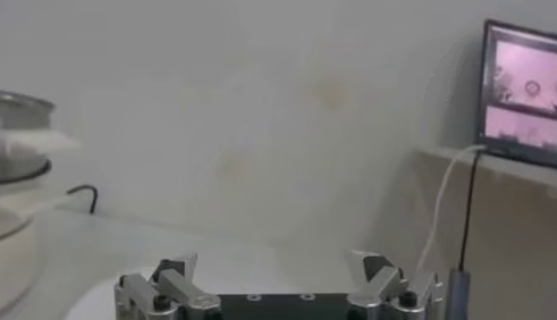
What's the depth of the spot at pixel (x=163, y=118) in this frame (cm)? A rough figure will do.
72
From the viewpoint of this shot, is the laptop screen near (x=548, y=95) under 110 cm away? Write 1 for yes and 0 for no.
1
Guess how far the spot at pixel (x=395, y=40) is from the lens. (Unit: cm) A rough figure will do.
76
Would the spot at pixel (x=259, y=156) be more than 50 cm from the camera in this shot? Write 1 for yes and 0 for no.
1
Find the real distance, not the image one, between the spot at pixel (x=24, y=76) and the laptop screen near (x=548, y=95). (Unit: cm) A rough figure will do.
101
